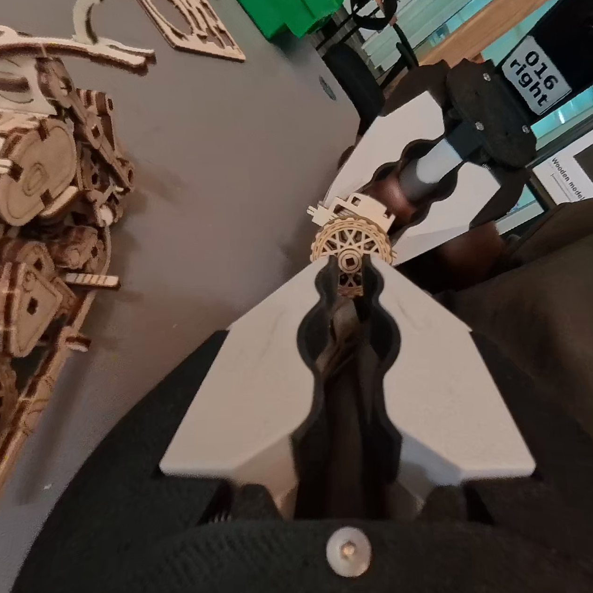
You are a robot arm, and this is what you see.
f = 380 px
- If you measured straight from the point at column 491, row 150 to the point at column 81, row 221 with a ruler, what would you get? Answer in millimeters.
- Just about 201 millimeters.
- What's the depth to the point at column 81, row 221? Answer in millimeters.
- About 120 millimeters.
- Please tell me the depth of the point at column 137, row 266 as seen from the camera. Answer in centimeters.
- Its depth is about 15.5 centimeters.
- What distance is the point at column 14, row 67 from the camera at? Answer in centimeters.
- 9.6 centimeters or so.
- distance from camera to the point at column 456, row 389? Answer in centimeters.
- The camera is 7.4 centimeters from the point at column 456, row 389.
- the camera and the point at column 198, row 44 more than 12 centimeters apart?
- yes
